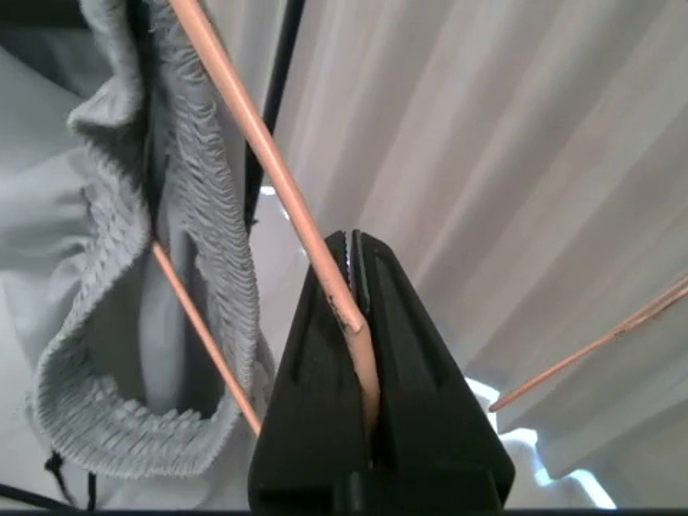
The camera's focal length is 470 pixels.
1. Not the pixel distance, the real one: how far is pixel (599,50) from pixel (490,122)? Reply in plain English.
Roughly 253 millimetres.
2. Not the pixel distance, the real one: how far is pixel (548,265) from pixel (280,247)? Reply in plain English.
Roughly 865 millimetres.
3. How far into the scene is pixel (599,50), counting from the camera? Reply in plain English.
Depth: 896 millimetres.
4. Estimate the real-world distance between pixel (490,337) and pixel (410,95). Reply in plain English.
Roughly 690 millimetres.
5. Does pixel (607,62) appear closer to the camera than pixel (490,122) in this picture? Write 1 for yes and 0 for no.
1
